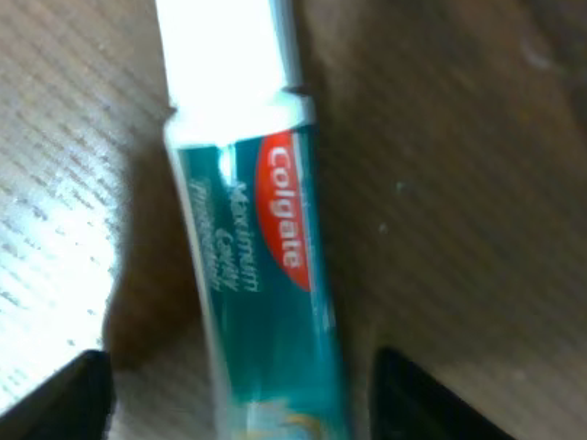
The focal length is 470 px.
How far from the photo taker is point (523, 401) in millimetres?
108

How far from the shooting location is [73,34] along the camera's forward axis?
7.8 cm

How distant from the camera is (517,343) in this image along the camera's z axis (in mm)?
104

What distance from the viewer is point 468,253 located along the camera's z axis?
0.097m

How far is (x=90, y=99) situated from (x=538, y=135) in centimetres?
8.2

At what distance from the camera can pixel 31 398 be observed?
2.63 inches

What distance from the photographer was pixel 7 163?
8.3 centimetres

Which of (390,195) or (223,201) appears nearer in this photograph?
(223,201)

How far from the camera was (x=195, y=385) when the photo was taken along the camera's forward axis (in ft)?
0.328

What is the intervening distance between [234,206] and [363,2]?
0.139ft

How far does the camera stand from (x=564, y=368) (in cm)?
10.7

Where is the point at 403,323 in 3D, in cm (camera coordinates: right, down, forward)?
(2.2, 2.1, 10.0)

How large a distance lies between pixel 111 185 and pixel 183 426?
55 millimetres

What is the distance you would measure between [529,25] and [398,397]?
0.221ft

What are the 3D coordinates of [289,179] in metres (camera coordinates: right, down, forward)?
(-0.001, -0.006, 0.073)

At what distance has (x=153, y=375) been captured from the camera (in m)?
0.098

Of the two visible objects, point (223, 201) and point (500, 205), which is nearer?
point (223, 201)

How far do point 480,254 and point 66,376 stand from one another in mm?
80

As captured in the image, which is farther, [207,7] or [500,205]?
[500,205]

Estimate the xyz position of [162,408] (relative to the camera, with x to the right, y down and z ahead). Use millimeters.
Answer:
(-29, 41, 101)

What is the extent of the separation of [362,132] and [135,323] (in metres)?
0.059
